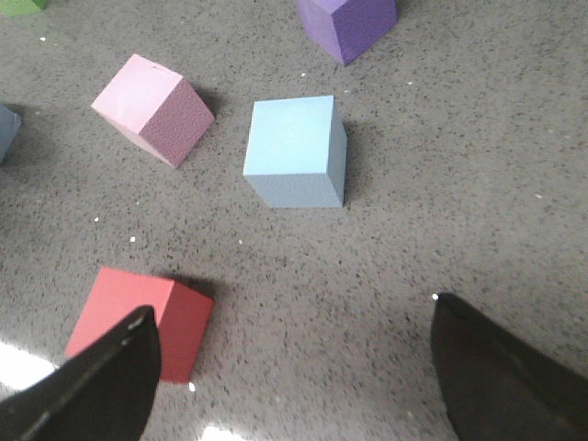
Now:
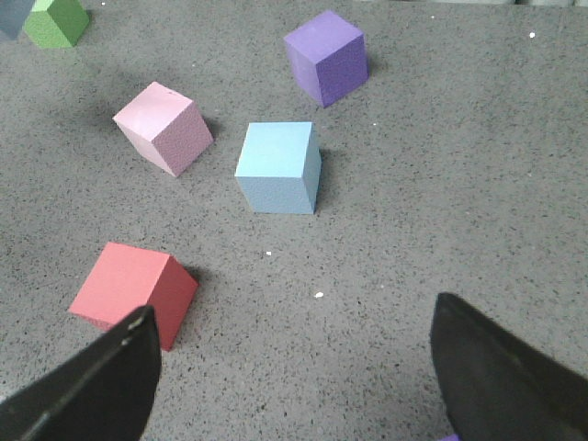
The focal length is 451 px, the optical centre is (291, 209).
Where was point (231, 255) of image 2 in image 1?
[248, 263]
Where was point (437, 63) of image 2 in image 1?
out of view
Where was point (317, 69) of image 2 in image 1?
[333, 19]
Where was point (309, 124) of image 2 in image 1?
[329, 99]
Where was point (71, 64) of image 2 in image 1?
[43, 33]
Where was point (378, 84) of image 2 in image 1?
[410, 29]
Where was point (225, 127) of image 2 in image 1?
[227, 100]
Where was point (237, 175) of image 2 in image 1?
[247, 170]
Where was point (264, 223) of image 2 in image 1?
[284, 221]
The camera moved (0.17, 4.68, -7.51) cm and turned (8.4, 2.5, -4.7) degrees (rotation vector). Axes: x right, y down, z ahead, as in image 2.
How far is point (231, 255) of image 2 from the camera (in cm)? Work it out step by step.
Same point in image 1: (248, 263)
Lens distortion: small
With the camera's turn undone = (248, 263) rotated by (-8.4, -2.5, 4.7) degrees = (219, 327)
Parallax in y = 327 − 255 = 72 px
Pixels from centre = 327 − 209 = 118 px
Depth = (focal length × move down − pixels from centre × move ahead) / parallax = (451 × 4.68 − 118 × (-7.51)) / 72 = (2110.68 − (-886.18)) / 72 = 2996.86 / 72 = 41.6 cm
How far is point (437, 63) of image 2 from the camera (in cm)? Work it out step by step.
Same point in image 1: out of view, so can't triangulate
Depth by eye ≈ 49.1 cm
